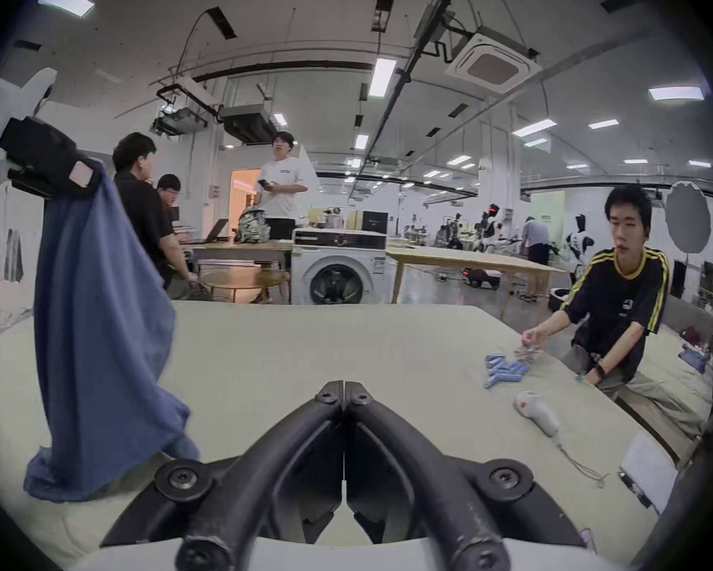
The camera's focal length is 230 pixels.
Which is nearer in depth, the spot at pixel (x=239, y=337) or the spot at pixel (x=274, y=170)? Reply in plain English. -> Should be the spot at pixel (x=239, y=337).
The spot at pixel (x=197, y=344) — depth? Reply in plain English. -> The spot at pixel (x=197, y=344) sits about 54cm away.
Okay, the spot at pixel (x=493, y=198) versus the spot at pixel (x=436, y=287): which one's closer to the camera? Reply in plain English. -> Should be the spot at pixel (x=436, y=287).
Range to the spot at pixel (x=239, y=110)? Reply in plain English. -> The camera is 377cm from the spot at pixel (x=239, y=110).
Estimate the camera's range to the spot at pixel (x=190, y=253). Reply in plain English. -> Its depth is about 139cm.
